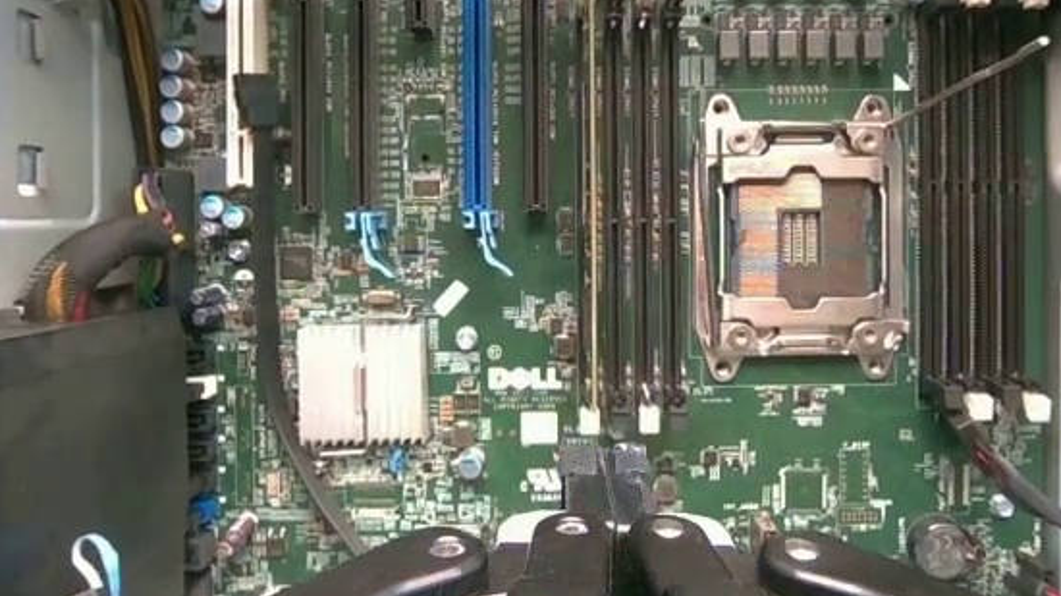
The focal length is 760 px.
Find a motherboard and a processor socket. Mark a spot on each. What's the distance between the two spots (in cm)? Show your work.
Motherboard: pixel (606, 189), depth ≈ 27.4 cm
Processor socket: pixel (799, 199), depth ≈ 27.3 cm
Difference across the image ≈ 7.0 cm
Depth difference = 27.4 - 27.3 = 0.1 cm
Straight-line distance = √(difference across the image² + depth difference²) = √(7.0² + 0.1²) = 7.0 cm
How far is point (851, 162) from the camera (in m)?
0.270
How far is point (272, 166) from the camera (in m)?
0.265
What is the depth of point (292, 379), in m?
0.275
